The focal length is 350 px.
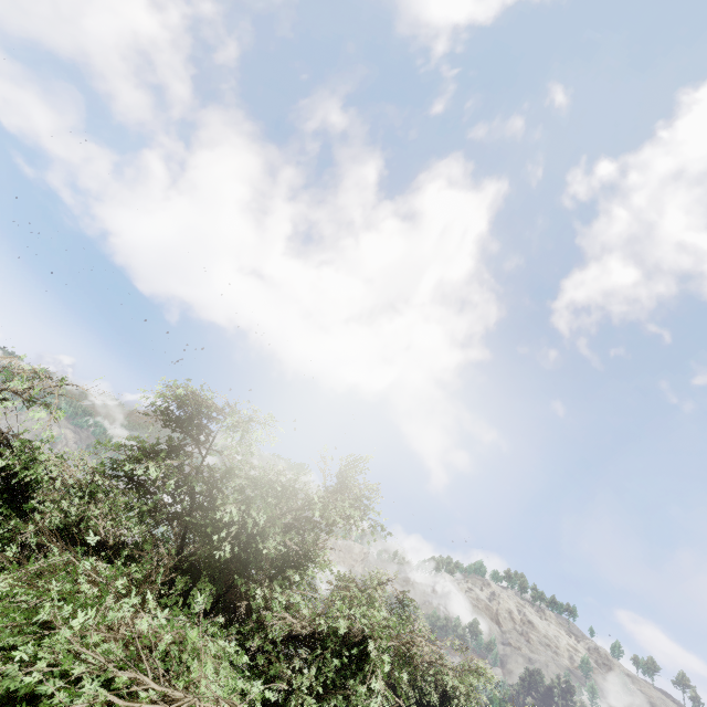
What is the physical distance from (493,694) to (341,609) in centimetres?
3535

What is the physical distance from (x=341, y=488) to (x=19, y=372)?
387 centimetres

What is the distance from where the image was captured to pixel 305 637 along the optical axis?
4.41 metres

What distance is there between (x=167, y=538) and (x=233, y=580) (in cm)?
106

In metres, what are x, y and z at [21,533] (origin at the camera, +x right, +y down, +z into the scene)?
(-3.24, 1.75, 3.46)

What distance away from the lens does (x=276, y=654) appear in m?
4.14

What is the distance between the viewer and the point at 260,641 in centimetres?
391

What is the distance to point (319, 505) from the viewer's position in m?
4.24

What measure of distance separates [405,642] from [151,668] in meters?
3.60

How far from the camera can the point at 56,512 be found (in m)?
4.82

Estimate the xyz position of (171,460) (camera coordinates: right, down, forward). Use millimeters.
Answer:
(-2253, 1322, 4383)

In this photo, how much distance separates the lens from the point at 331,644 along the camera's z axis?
14.3ft

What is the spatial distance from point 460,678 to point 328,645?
5.65 m

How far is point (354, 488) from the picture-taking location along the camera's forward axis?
520cm

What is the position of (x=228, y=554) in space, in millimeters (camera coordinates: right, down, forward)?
(-1412, 2258, 3980)

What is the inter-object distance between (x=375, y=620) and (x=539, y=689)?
285 feet

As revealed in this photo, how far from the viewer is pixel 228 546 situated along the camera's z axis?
12.5ft

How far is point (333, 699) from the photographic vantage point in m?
3.77
